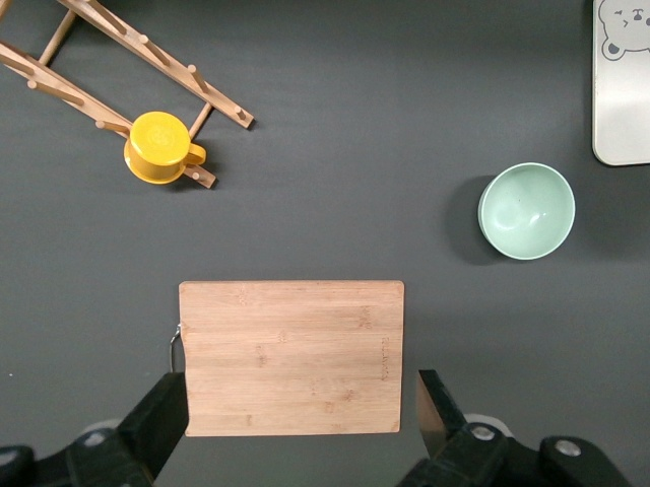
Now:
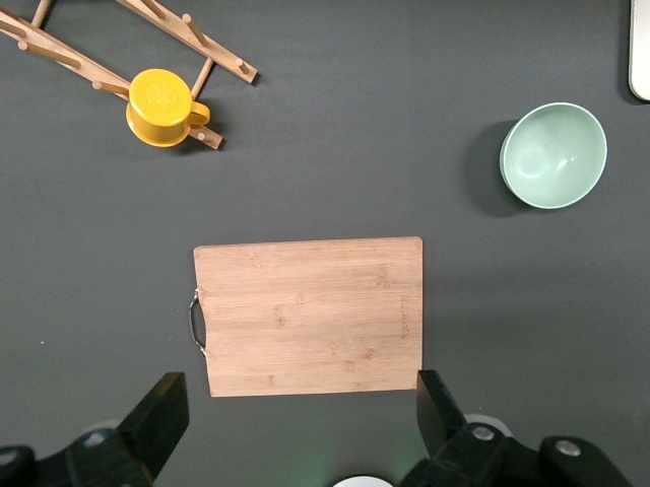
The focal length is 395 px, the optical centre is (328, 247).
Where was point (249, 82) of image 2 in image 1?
[245, 127]
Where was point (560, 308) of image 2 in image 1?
[533, 355]
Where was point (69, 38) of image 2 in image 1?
[74, 76]
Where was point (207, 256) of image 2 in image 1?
[192, 291]
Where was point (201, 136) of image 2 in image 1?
[196, 175]
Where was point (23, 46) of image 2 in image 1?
[33, 85]
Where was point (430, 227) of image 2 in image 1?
[411, 272]
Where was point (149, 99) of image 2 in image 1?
[149, 140]
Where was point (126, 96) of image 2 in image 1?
[126, 134]
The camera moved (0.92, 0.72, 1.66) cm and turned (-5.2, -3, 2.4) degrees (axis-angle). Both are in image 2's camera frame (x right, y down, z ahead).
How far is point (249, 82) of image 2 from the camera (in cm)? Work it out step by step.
Same point in image 1: (245, 127)
Lens distortion: small
Corrected for the turn = (245, 127) rotated by (5.2, 3, -2.4) degrees = (258, 91)
Parallax in x = 258 - 249 = 9 px, too small to triangulate
Depth ≈ 53.3 cm
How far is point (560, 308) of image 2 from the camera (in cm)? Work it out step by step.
Same point in image 1: (533, 355)
Lens distortion: small
Corrected for the turn = (533, 355) rotated by (5.2, 3, -2.4) degrees = (559, 311)
Parallax in y = 311 - 308 = 3 px, too small to triangulate
Depth ≈ 60.0 cm
